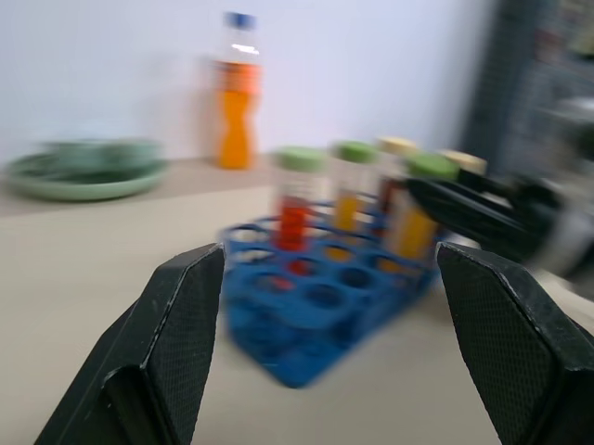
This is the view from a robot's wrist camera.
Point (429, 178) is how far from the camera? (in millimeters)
Approximately 250mm.
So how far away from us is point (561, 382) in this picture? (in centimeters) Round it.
That's 6cm.
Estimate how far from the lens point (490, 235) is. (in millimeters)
Somewhere near 232mm.
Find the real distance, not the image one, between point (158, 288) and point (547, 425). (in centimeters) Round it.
7cm or so.
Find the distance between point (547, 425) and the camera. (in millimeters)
Around 61mm.
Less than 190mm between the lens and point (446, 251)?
Yes.
